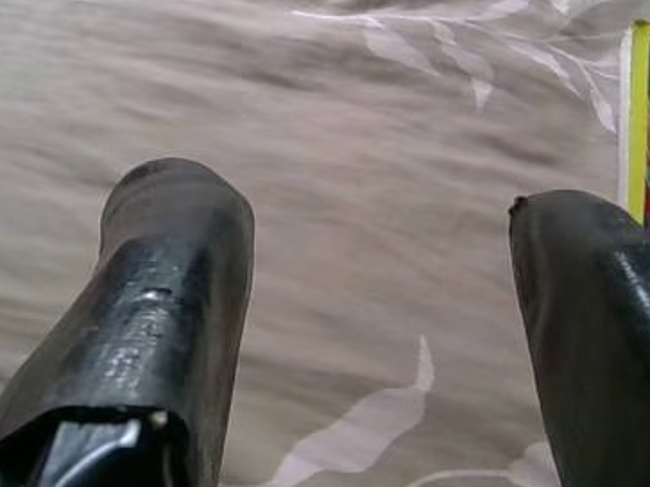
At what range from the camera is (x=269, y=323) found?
266mm

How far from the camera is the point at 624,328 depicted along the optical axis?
6.6 centimetres

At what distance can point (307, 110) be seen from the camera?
31.2cm

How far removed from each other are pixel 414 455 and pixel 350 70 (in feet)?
0.559

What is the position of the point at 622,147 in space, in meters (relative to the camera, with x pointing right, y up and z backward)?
(0.127, 0.041, -0.299)

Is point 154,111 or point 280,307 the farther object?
point 154,111

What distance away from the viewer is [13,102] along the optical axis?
1.045 ft

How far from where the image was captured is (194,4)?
1.130 ft

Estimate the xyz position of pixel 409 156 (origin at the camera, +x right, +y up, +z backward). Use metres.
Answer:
(0.035, 0.037, -0.299)

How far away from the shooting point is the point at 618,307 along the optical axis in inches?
2.65

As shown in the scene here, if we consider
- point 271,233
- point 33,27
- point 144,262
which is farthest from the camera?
point 33,27

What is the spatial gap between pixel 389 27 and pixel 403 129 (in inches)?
2.40

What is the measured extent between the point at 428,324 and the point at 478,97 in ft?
0.367

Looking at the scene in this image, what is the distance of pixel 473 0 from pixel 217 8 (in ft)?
0.412

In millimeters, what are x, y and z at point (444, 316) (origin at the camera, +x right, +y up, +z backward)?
(44, -26, -264)

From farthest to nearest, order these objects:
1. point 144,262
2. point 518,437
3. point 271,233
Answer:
point 271,233, point 518,437, point 144,262

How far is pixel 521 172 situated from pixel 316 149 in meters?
0.087

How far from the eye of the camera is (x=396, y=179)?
0.293 metres

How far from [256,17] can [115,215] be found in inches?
10.90

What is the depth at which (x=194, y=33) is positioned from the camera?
335 mm

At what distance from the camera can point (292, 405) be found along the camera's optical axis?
252 mm

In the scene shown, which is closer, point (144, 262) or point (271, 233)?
point (144, 262)
